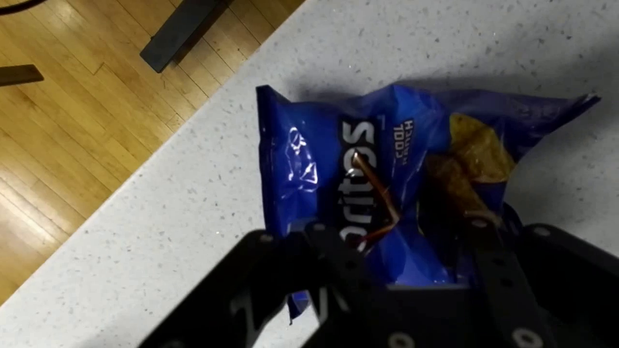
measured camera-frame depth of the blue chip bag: 14.6 centimetres
